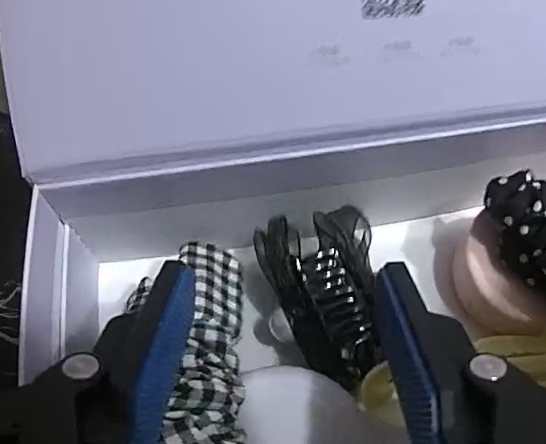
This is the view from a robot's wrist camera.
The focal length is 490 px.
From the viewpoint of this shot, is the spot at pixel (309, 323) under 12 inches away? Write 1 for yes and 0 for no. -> 1
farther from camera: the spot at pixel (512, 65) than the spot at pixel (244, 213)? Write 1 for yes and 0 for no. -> 0
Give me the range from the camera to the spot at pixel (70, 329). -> I'd say 5.6 inches.
